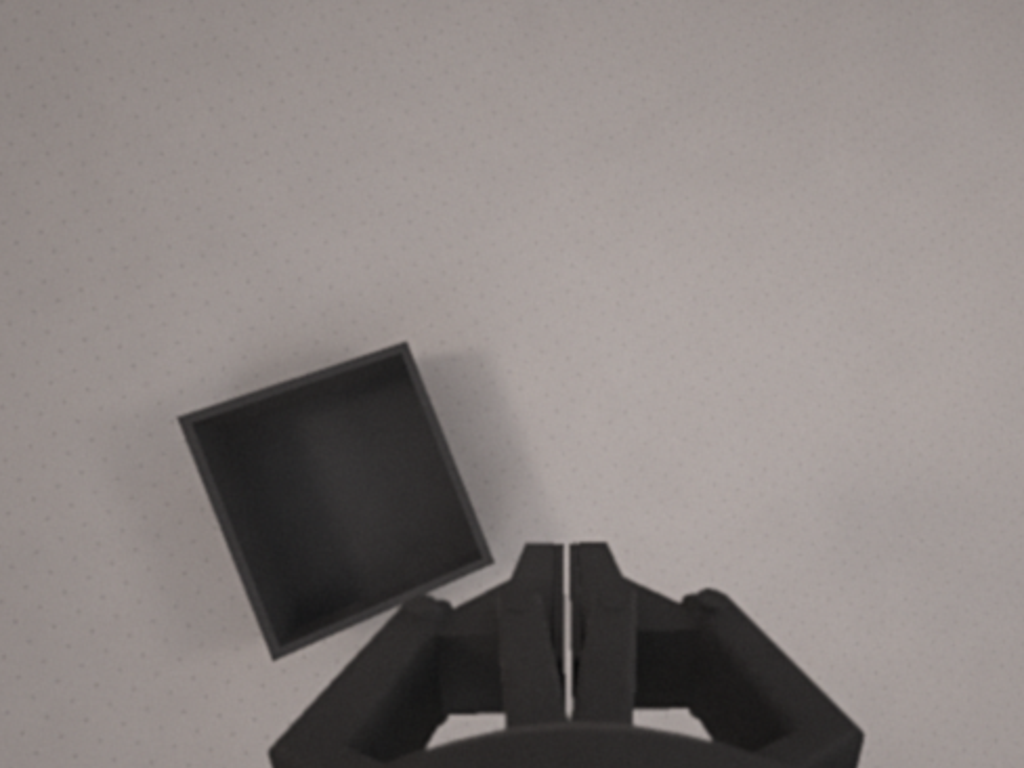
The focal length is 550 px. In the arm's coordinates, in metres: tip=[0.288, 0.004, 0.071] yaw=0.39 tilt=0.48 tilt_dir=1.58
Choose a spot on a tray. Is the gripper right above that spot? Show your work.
Tray: at (336, 496)
Spot straight below the gripper: (506, 521)
Offset right in the picture ≈ -0.069 m
Offset up in the picture ≈ 0.013 m
Picture right, in the arm's axes = (cos(yaw), sin(yaw)) = (cos(0.39), sin(0.39)) = (0.925, 0.380)
Picture up, in the arm's axes = (-sin(yaw), cos(yaw)) = (-0.380, 0.925)
Move = offset right × picture right + offset up × picture up = -0.069 × (0.925, 0.380) + 0.013 × (-0.380, 0.925) = (-0.069, -0.014) m
New position = tip + move = (0.288, 0.004) + (-0.069, -0.014) = (0.219, -0.010) m
Length of the move = √((-0.069)² + (-0.014)²) = 0.070 m
Lined up (within 0.02 m)? 0.070 ≥ 0.02, so no
